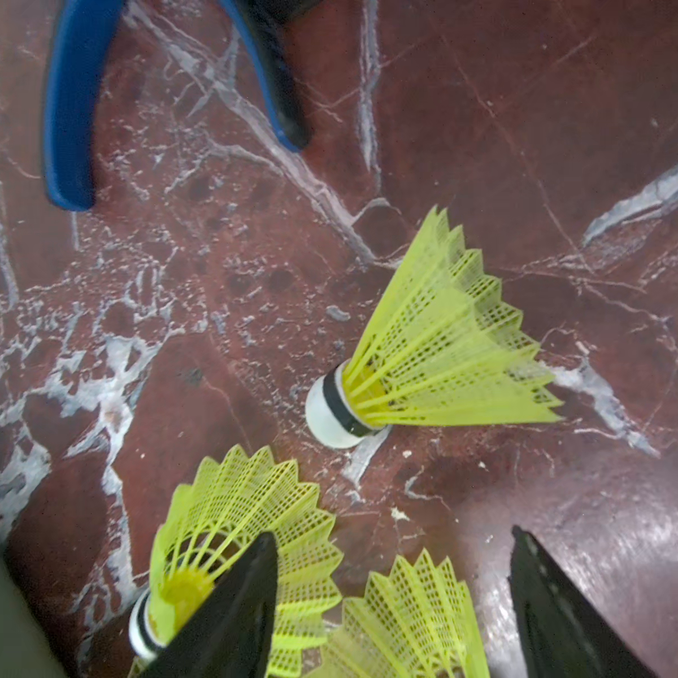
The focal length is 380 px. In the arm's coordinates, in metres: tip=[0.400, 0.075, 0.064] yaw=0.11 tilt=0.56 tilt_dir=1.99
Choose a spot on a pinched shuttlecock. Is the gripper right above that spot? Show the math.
Pinched shuttlecock: pixel (407, 631)
Going straight down, the gripper lands at: (418, 486)
Offset right in the picture ≈ -0.004 m
Offset up in the picture ≈ -0.050 m
Picture right, in the arm's axes = (cos(yaw), sin(yaw)) = (cos(0.11), sin(0.11)) = (0.994, 0.110)
Picture up, in the arm's axes = (-sin(yaw), cos(yaw)) = (-0.110, 0.994)
Move = offset right × picture right + offset up × picture up = -0.004 × (0.994, 0.110) + (-0.050) × (-0.110, 0.994) = (0.002, -0.050) m
New position = tip + move = (0.400, 0.075) + (0.002, -0.050) = (0.402, 0.025) m
Distance to move = √(0.002² + (-0.050)²) = 0.050 m
Lined up (within 0.02 m)? 0.050 ≥ 0.02, so no
